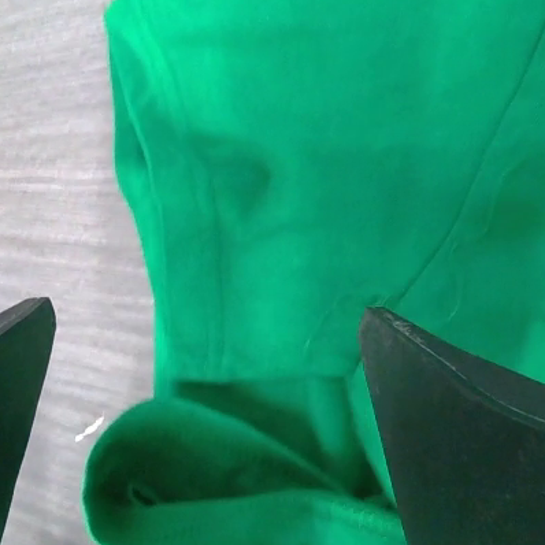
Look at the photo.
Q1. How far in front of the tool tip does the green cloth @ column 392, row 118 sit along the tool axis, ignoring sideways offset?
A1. 5 cm.

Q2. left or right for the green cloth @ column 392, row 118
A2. Should be right.

